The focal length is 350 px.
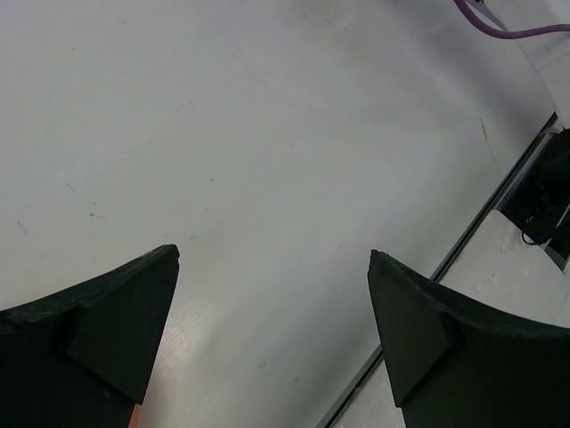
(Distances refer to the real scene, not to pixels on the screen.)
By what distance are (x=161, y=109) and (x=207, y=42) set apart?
0.444 ft

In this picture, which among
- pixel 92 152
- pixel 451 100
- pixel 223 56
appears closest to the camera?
pixel 92 152

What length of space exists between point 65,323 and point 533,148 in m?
0.657

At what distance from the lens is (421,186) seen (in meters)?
0.486

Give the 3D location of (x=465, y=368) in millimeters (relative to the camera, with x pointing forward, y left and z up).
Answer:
(69, -36, -30)

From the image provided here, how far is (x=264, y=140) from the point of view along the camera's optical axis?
0.468 meters

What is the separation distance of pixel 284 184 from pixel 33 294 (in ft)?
0.989

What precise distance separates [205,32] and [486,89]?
0.462 m

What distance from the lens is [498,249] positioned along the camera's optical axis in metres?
0.467

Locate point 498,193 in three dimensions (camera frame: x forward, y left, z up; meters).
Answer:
(0.514, -0.316, 0.036)

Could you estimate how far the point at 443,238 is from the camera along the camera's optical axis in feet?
1.523

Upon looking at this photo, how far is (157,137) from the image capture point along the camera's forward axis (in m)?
0.443

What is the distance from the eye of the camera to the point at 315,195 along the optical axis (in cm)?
45.2

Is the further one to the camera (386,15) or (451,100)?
(386,15)

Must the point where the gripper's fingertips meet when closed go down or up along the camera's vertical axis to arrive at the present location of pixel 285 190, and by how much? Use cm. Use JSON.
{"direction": "up", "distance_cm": 5.1}

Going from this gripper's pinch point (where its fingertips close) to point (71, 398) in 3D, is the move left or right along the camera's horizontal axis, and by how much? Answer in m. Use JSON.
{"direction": "left", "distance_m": 0.042}

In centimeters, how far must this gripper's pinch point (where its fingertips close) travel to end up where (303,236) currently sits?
28.2

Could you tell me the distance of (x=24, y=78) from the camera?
0.439m

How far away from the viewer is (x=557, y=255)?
48.4 cm

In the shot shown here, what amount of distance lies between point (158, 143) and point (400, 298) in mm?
404

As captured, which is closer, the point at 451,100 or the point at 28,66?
the point at 28,66

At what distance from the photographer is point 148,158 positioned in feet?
1.414

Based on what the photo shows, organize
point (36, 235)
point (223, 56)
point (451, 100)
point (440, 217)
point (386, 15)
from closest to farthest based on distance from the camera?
point (36, 235) < point (440, 217) < point (223, 56) < point (451, 100) < point (386, 15)

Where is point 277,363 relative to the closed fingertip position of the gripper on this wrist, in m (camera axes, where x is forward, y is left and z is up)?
(0.225, 0.002, -0.140)

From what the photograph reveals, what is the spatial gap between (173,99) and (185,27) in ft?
0.434

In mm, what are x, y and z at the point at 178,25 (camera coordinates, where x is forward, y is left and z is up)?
(513, 157, 283)

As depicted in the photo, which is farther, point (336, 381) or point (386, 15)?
point (386, 15)
